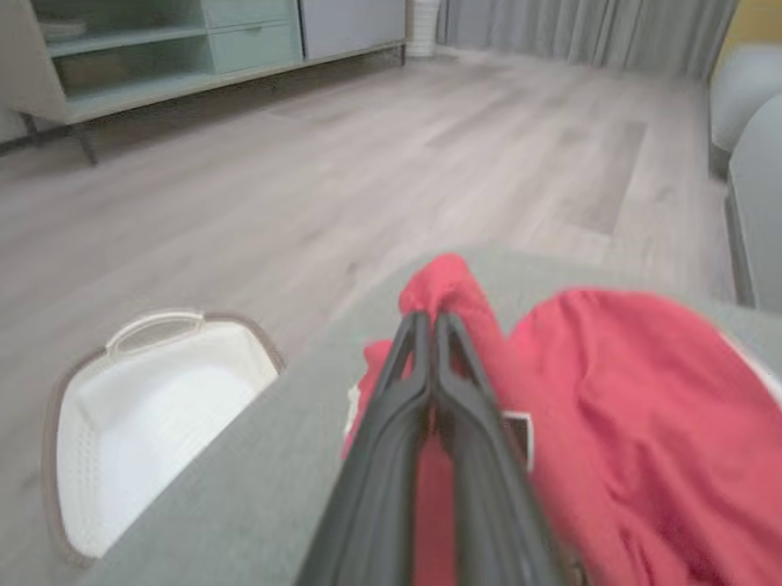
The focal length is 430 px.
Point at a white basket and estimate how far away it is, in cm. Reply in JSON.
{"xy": [148, 410], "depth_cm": 53.9}
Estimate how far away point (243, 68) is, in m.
1.670
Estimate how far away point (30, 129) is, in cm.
138.8
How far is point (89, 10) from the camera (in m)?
1.321
